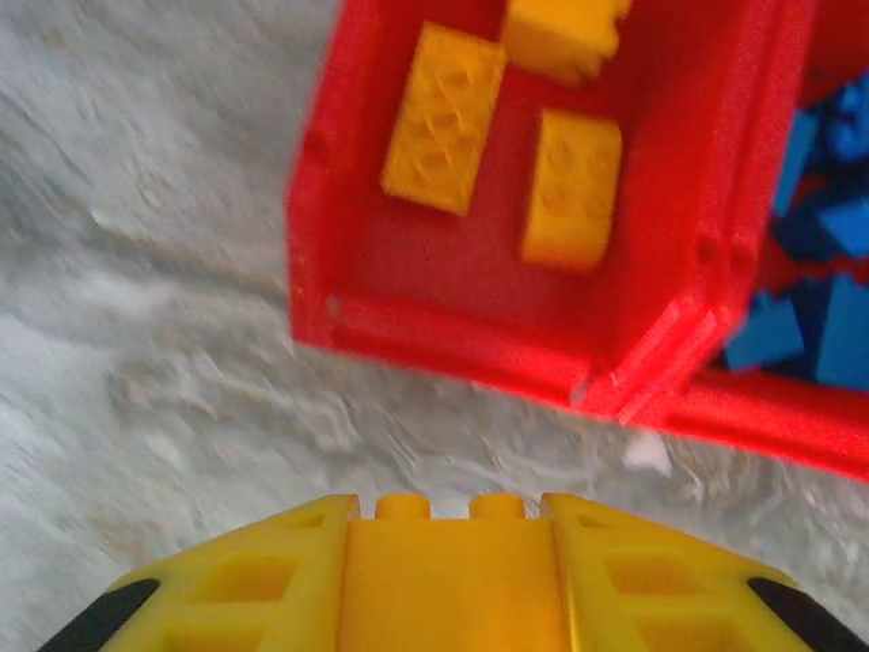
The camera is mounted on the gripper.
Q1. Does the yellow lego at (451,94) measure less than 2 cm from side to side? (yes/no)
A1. No.

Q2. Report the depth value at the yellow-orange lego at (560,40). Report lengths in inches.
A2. It's roughly 7.8 in from the lens.

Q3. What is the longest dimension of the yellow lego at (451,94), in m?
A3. Approximately 0.066 m.

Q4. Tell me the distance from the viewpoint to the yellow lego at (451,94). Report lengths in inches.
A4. That's 7.8 in.

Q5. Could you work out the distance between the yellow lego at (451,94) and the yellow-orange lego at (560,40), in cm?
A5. Just about 4.6 cm.

